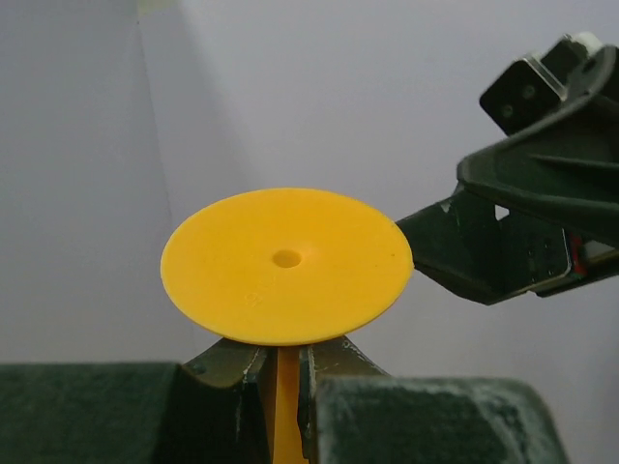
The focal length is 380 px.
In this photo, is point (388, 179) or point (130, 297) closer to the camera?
point (388, 179)

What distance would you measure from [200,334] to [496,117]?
77.4cm

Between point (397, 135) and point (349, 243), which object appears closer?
point (349, 243)

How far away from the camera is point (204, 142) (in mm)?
723

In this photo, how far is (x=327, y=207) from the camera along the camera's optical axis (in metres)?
0.13

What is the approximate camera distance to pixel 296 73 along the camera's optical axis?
62.6 cm

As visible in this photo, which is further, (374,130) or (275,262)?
(374,130)

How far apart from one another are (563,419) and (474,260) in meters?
0.54

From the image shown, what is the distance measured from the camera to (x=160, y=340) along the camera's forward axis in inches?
30.22

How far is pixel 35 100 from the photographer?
1.801ft

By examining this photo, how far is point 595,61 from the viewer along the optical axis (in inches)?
7.22

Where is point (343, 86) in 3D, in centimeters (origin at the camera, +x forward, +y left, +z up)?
(60.3, -4.7, 23.9)

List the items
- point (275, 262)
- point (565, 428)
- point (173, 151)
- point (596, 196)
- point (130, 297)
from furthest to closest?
point (173, 151)
point (130, 297)
point (565, 428)
point (596, 196)
point (275, 262)

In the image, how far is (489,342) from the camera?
0.59 meters

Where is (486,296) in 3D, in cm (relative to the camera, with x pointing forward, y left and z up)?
(20.4, -9.4, -3.3)

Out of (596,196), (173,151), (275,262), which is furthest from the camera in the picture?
(173,151)

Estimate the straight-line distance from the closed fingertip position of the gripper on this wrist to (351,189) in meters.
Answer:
0.50

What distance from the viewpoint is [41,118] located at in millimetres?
556

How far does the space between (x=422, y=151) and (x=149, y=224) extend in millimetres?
532

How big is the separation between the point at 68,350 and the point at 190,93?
0.49 meters

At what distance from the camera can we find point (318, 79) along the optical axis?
2.020 feet

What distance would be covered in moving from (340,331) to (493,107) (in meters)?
0.24

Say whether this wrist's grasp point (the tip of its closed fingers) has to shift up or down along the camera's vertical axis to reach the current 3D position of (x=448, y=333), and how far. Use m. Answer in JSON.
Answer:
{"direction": "down", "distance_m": 0.135}

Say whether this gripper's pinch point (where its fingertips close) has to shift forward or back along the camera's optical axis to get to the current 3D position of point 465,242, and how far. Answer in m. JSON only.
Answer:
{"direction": "forward", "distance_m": 0.053}

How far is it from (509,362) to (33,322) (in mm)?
723

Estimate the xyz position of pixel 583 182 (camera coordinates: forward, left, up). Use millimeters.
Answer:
(147, -107, 21)

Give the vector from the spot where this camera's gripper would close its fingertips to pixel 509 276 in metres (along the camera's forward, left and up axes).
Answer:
(0.054, -0.113, 0.002)
